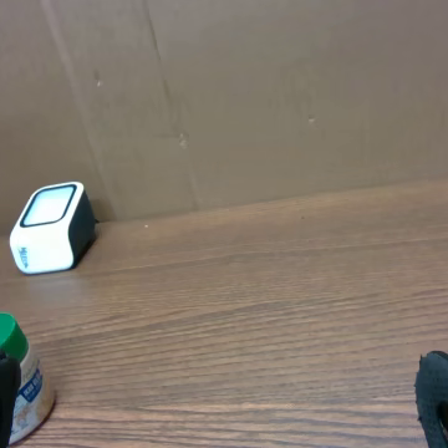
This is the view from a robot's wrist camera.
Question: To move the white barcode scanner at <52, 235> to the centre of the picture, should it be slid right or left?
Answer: right

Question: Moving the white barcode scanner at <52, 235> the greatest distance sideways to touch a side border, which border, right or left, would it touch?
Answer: right

